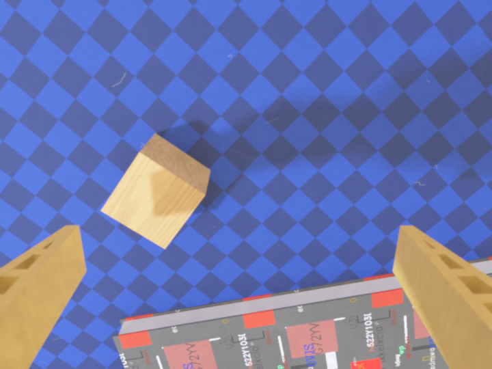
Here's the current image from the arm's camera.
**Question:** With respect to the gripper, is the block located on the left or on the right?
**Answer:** Left

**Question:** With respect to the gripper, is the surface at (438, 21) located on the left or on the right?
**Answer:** Right

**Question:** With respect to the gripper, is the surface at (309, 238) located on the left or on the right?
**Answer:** Right

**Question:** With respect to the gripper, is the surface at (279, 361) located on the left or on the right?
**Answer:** Right

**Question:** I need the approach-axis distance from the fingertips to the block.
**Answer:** ~0.03m

